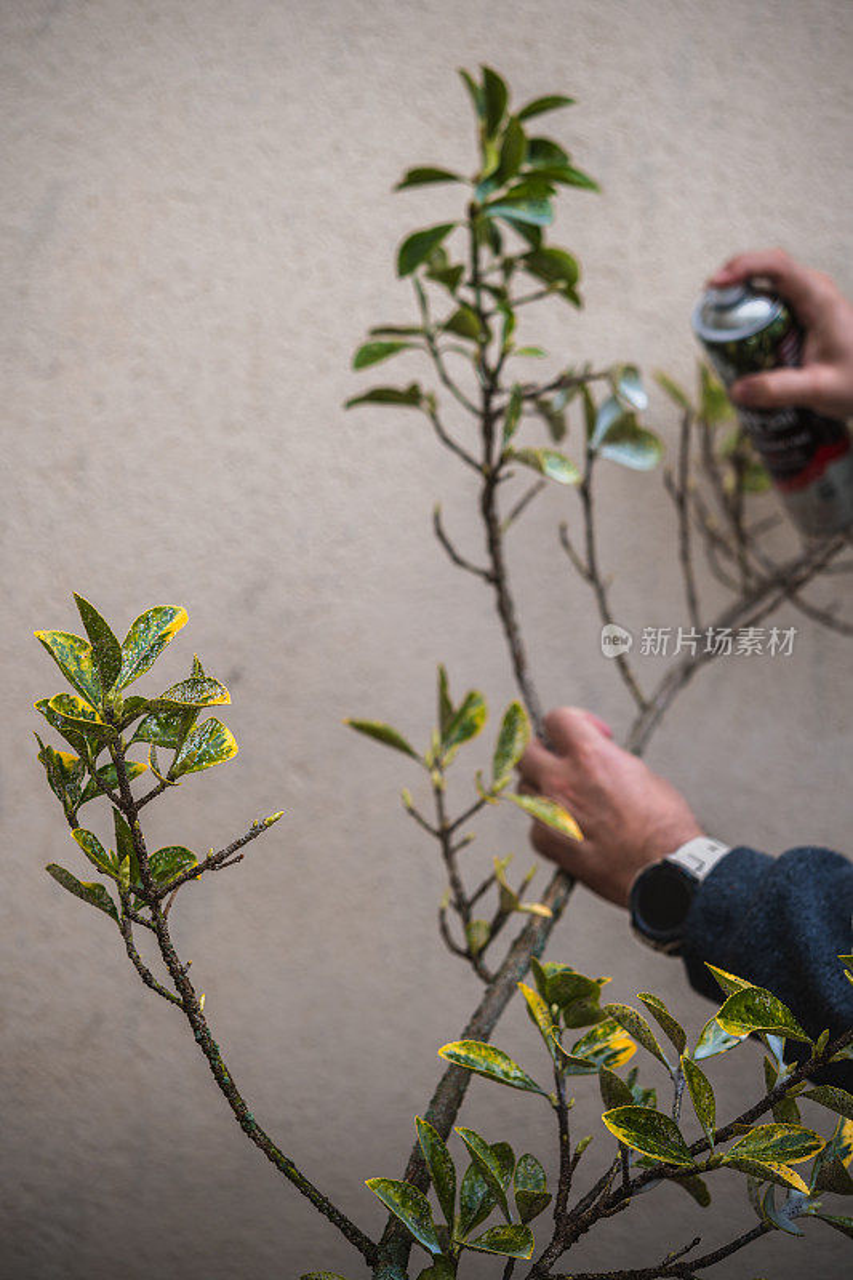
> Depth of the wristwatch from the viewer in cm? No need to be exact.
About 69 cm from the camera.
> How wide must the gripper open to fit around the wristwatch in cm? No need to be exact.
Around 3 cm across.
